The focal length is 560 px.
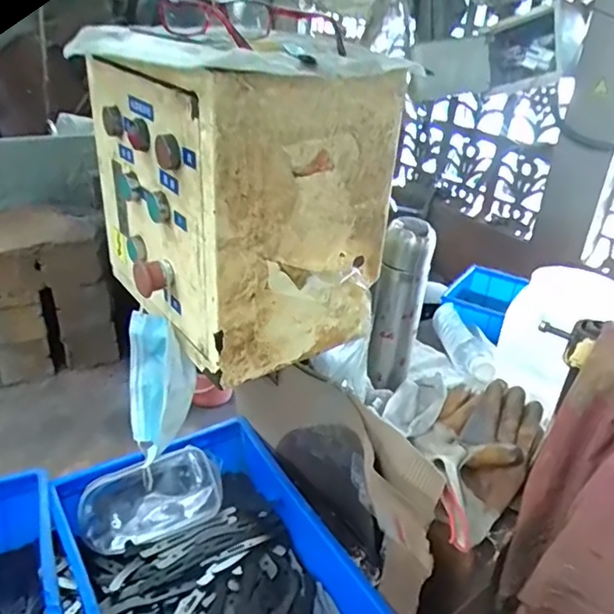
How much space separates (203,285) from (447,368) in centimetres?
44.4

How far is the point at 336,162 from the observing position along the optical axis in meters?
0.51

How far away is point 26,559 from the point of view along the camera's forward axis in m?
0.79

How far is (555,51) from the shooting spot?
232.9 cm

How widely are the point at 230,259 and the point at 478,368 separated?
426 mm

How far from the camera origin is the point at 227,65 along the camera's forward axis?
0.41 m

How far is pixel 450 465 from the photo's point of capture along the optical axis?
0.57m

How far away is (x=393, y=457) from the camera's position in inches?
23.37

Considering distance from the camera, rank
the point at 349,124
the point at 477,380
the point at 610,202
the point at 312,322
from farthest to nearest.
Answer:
the point at 610,202 → the point at 477,380 → the point at 312,322 → the point at 349,124

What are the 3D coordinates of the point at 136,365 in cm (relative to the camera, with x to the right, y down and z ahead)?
(-19.1, 6.5, 63.2)

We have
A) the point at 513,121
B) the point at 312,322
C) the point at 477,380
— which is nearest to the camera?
the point at 312,322

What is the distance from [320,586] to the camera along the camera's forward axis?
0.72 meters

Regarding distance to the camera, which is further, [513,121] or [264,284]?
[513,121]

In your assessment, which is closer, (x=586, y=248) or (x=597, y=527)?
(x=597, y=527)

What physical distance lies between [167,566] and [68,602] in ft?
1.60

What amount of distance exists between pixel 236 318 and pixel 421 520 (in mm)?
279

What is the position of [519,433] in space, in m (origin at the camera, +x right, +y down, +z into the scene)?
(0.239, 0.142, 0.632)

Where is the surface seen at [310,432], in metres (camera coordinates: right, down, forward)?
(0.005, 0.167, 0.752)

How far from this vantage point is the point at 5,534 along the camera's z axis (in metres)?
0.80

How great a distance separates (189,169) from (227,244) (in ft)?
0.23

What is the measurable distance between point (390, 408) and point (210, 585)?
0.33 m

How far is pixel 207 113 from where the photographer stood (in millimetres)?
426

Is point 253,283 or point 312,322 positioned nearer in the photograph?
point 253,283
